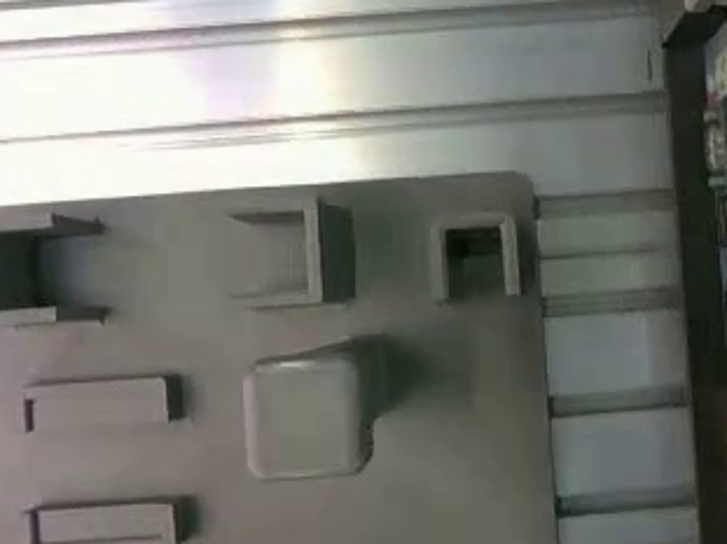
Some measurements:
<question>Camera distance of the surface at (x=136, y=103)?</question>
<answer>Roughly 387 mm from the viewpoint.</answer>
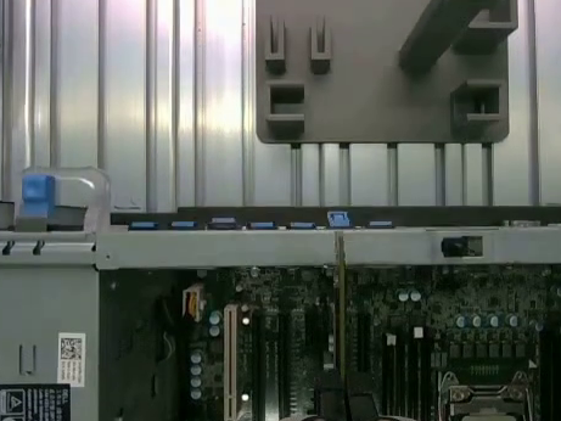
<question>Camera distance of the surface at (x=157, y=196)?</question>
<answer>Roughly 402 mm from the viewpoint.</answer>
